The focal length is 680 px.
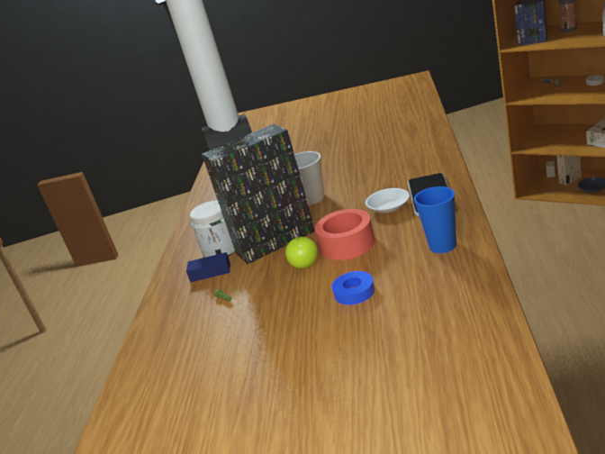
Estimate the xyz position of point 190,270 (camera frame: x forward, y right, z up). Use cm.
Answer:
(130.3, -21.4, -8.3)

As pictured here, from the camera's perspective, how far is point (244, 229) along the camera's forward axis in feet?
4.238

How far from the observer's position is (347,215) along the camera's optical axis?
51.37 inches

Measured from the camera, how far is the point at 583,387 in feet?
6.284

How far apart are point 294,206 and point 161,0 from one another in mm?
719

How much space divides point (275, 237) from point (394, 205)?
250mm

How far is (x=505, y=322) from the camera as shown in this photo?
38.86 inches

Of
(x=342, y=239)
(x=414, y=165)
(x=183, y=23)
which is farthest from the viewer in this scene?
(x=414, y=165)

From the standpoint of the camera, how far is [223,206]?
1.291 metres

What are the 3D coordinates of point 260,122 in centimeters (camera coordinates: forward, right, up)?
(205.9, -12.7, 31.7)

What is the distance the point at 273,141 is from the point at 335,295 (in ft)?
1.048

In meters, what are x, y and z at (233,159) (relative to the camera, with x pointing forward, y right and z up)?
(1.236, -0.125, 0.122)

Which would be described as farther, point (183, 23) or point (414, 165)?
point (414, 165)

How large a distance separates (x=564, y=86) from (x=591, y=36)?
26.1 centimetres

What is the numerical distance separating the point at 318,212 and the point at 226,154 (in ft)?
0.945

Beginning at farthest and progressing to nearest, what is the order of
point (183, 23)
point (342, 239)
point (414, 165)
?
1. point (414, 165)
2. point (183, 23)
3. point (342, 239)

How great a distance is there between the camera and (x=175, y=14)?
1366mm

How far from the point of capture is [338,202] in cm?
145.9

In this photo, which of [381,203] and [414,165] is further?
[414,165]

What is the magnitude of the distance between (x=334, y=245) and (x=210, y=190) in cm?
55.0

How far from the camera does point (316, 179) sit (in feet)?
4.773

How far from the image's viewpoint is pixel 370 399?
91.8 centimetres

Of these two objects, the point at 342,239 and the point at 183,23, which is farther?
the point at 183,23
